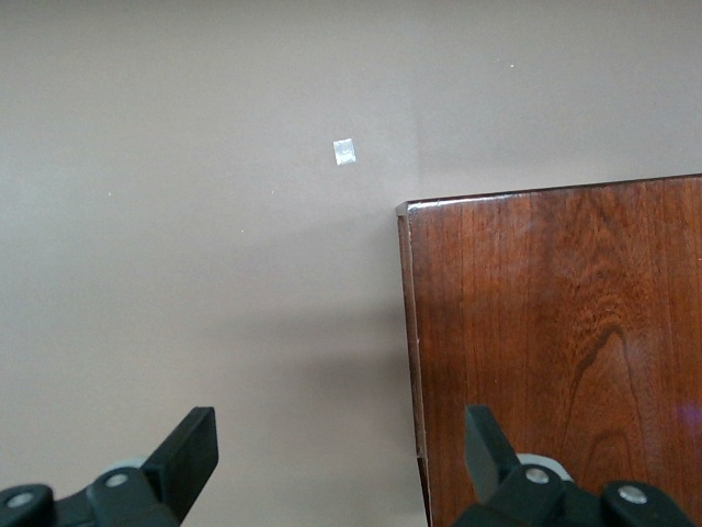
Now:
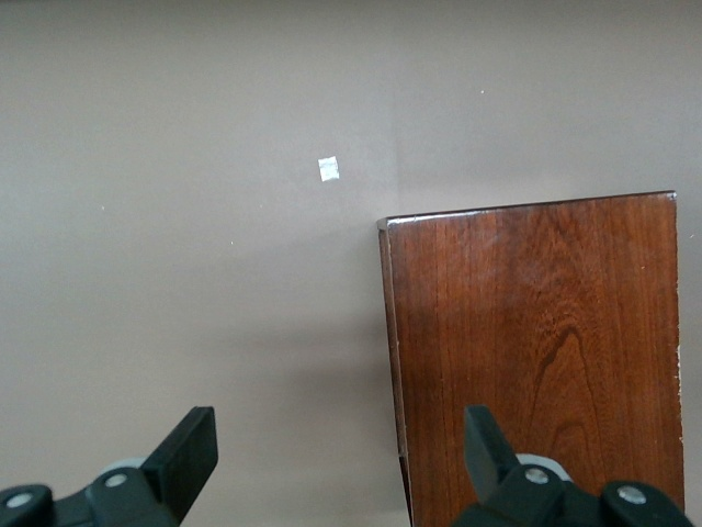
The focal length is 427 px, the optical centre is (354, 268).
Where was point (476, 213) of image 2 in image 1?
[507, 197]
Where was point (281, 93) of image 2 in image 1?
[294, 71]
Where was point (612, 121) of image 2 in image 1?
[658, 96]
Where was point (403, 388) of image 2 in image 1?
[423, 390]
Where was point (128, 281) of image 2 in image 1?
[136, 270]
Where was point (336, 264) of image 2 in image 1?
[352, 253]
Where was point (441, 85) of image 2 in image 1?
[467, 59]
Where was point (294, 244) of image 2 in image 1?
[307, 232]
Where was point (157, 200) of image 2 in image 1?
[165, 185]
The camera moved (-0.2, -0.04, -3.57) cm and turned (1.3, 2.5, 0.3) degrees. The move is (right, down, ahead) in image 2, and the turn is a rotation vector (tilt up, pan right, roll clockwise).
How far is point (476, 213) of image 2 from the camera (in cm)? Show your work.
Same point in image 1: (507, 197)
Lens distortion: small
Without the rotation = (507, 197) rotated by (-1.3, -2.5, -0.3) degrees = (485, 207)
Disparity in x = 485 - 476 = 9 px, too small to triangulate
Depth ≈ 37.4 cm
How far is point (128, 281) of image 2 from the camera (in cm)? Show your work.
Same point in image 1: (136, 270)
Lens distortion: small
Without the rotation = (136, 270) rotated by (-1.3, -2.5, -0.3) degrees = (112, 281)
Disparity in x = 112 - 128 = -16 px
Pixels from centre = 112 - 354 = -242 px
Depth = (focal length · move right - pixels from centre · move ahead) / disparity = (427 · (-0.2) - (-242) · (-3.57)) / (-16) = (-85.4 - 863.94) / (-16) = -949.34 / (-16) = 59.3 cm
